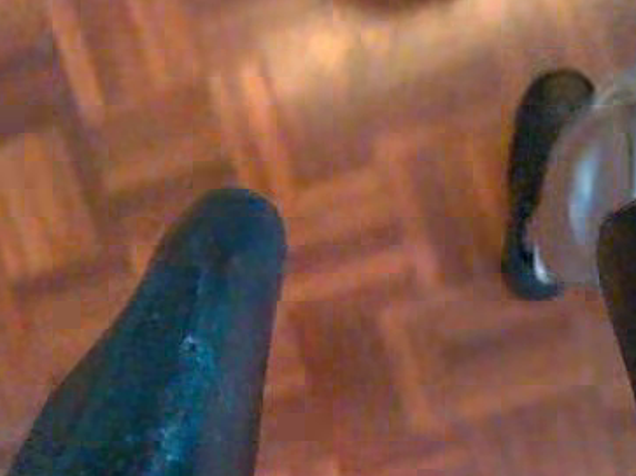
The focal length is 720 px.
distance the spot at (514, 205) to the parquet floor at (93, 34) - 41.7cm.
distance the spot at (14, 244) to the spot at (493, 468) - 50.1cm.
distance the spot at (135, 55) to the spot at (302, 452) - 40.5cm.
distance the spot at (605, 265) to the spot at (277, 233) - 4.9cm.
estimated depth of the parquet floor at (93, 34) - 66.9cm.
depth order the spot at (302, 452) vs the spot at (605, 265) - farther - The spot at (302, 452).
